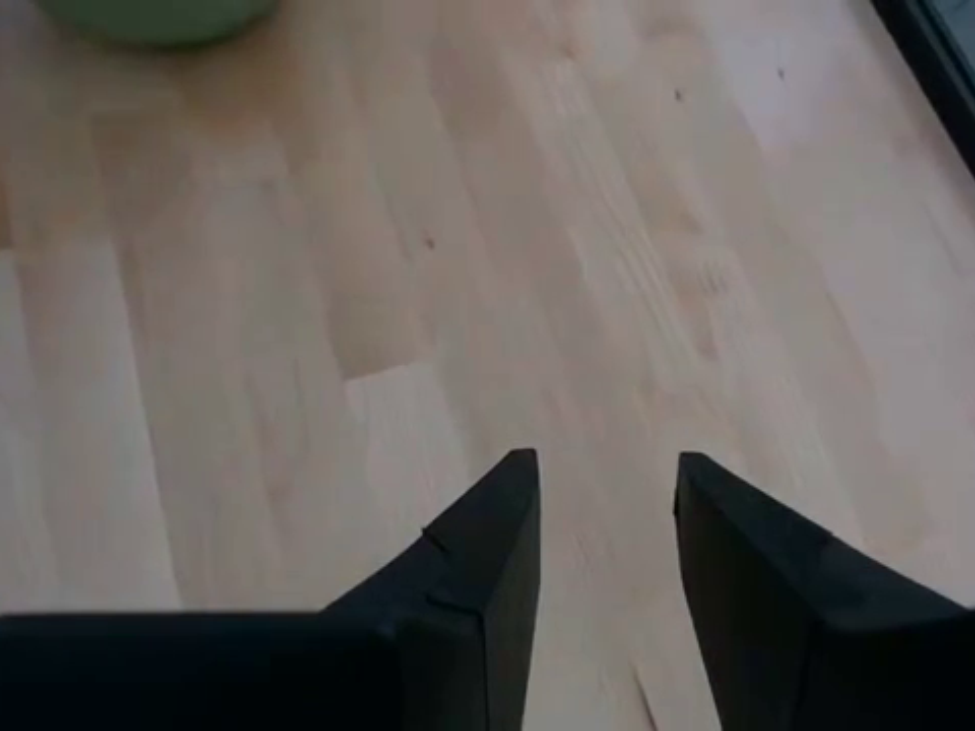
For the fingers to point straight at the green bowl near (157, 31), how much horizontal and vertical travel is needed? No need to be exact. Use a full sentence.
You point straight at the green bowl after moving 20cm left and 10cm up.

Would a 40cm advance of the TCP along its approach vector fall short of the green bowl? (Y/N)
N

